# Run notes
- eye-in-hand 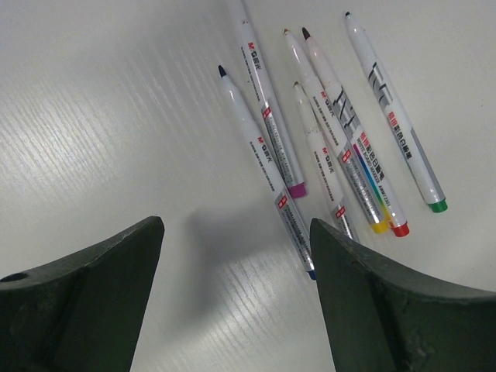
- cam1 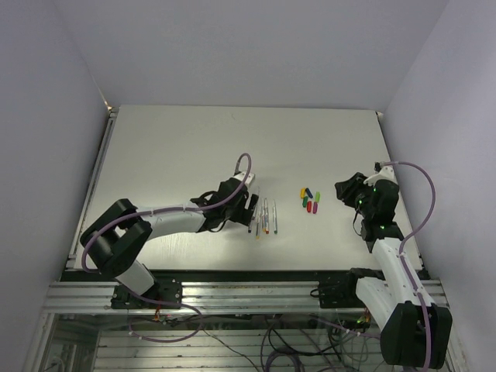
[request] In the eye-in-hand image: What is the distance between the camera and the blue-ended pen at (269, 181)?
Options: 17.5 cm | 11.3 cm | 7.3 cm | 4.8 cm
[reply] 17.5 cm
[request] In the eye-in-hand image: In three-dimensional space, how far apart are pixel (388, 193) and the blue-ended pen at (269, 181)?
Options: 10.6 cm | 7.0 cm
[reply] 7.0 cm
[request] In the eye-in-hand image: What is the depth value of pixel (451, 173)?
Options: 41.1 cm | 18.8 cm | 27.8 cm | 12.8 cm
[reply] 18.8 cm
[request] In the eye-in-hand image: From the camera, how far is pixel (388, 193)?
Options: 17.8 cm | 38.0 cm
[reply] 17.8 cm
